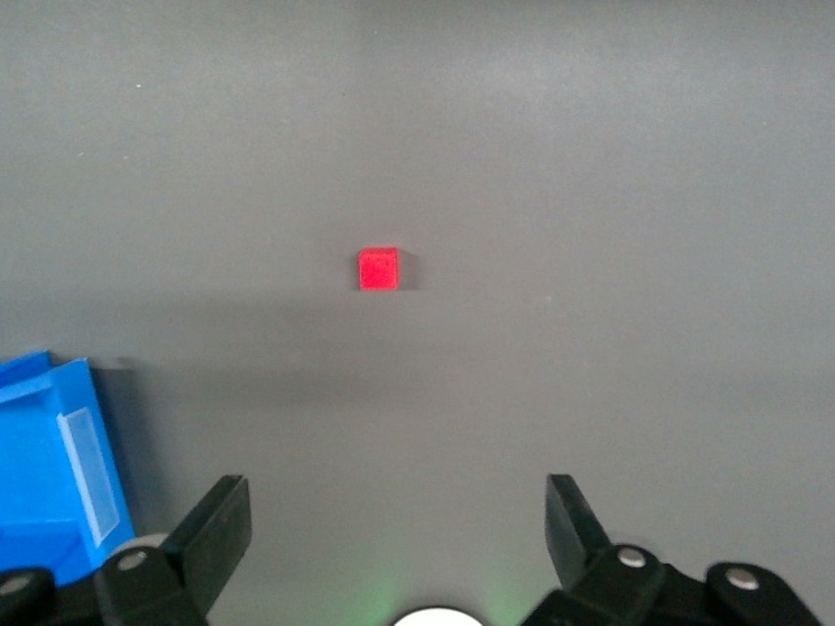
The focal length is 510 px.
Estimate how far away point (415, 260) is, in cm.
52.3
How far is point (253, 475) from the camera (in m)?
0.60
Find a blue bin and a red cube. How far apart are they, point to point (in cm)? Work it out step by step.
Blue bin: pixel (76, 479), depth: about 50.9 cm
Red cube: pixel (379, 261), depth: about 49.2 cm
Difference in the image plane: about 38.0 cm
Depth difference = 50.9 - 49.2 = 1.7 cm
Straight-line distance = sqrt(difference in the image plane^2 + depth difference^2) = sqrt(38.0^2 + 1.7^2) = 38.0 cm
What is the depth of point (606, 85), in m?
0.47
